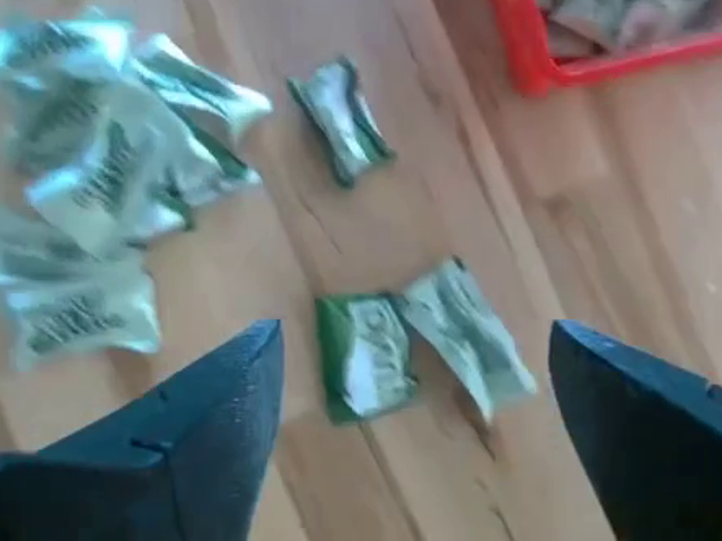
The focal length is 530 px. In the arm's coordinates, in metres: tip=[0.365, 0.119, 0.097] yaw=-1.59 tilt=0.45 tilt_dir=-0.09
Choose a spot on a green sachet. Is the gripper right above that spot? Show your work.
Green sachet: pixel (362, 338)
Spot straight below the gripper: (391, 320)
Gap right in the image ≈ -0.012 m
Gap up in the image ≈ -0.007 m
Image right, in the arm's axes = (cos(yaw), sin(yaw)) = (cos(-1.59), sin(-1.59)) = (-0.019, -1.000)
Image up, in the arm's axes = (-sin(yaw), cos(yaw)) = (1.000, -0.019)
Move = gap right · image right + gap up · image up = -0.012 · (-0.019, -1.000) + (-0.007) · (1.000, -0.019) = (-0.007, 0.012) m
New position = tip + move = (0.365, 0.119) + (-0.007, 0.012) = (0.358, 0.131) m
Length of the move = √((-0.007)² + 0.012²) = 0.014 m
Lined up (within 0.02 m)? 0.014 < 0.02, so yes
